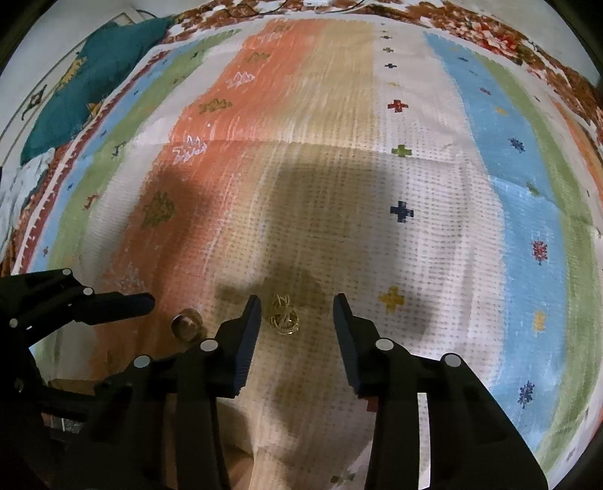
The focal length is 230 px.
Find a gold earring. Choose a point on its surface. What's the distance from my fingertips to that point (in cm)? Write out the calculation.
Where the fingertips would meet: at (302, 310), depth ≈ 12.9 cm
Gold earring: at (283, 316), depth ≈ 13.0 cm
Forward = object depth − fingertip depth = 13.0 − 12.9 = 0.1 cm
Right of the fingertips ≈ -1.1 cm
Down from the fingertips ≈ 0.3 cm
Distance = √(forward² + right² + down²) = √(0.1² + (-1.1)² + 0.3²) = 1.1 cm
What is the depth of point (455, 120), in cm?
16.5
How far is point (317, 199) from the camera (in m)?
0.153
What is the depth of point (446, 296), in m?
0.118
